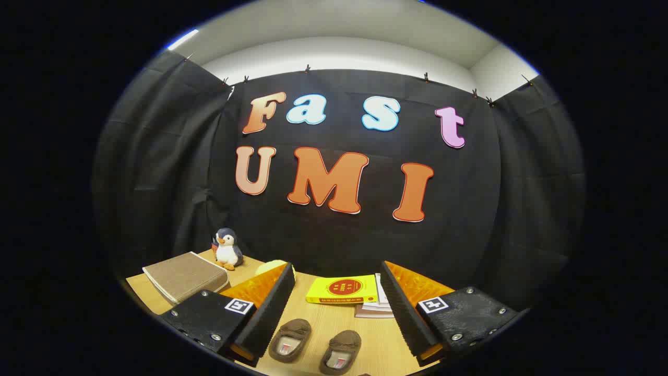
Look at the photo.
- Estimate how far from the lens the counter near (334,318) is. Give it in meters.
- ~0.452 meters
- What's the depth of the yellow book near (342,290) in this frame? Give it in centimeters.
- ~56.5 centimeters
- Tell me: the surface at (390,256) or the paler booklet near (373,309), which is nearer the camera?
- the paler booklet near (373,309)
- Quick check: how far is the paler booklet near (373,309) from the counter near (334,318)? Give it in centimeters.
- ~14.7 centimeters
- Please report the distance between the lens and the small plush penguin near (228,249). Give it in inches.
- ~25.6 inches
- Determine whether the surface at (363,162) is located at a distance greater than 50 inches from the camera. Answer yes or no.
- no
